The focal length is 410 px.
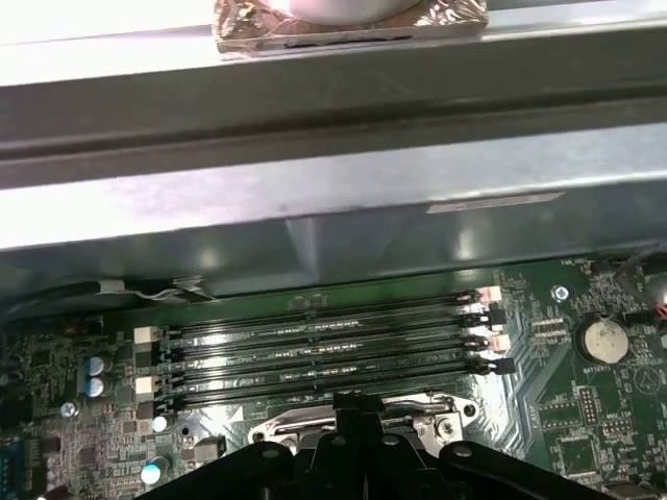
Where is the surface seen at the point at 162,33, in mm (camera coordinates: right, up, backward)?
(-103, 133, -245)

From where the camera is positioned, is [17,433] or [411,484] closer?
[411,484]

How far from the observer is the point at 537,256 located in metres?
0.193

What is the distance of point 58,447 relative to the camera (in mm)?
182

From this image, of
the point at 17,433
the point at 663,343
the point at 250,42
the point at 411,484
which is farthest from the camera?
the point at 250,42

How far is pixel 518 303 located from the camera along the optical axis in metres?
0.197

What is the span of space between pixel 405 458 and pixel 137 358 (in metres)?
0.123

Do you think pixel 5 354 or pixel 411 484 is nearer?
pixel 411 484

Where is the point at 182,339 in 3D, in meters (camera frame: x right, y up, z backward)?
(-0.069, -0.038, -0.188)

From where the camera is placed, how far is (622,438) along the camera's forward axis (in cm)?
18.7

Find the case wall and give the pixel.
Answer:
(313, 208)

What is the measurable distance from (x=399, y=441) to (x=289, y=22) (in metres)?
0.230

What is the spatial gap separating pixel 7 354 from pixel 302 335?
5.36 inches

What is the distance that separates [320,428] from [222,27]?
0.224m

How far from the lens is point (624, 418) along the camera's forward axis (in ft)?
0.617

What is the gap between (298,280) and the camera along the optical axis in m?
0.180

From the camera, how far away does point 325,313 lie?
19.4 centimetres

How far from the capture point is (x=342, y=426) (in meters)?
0.128
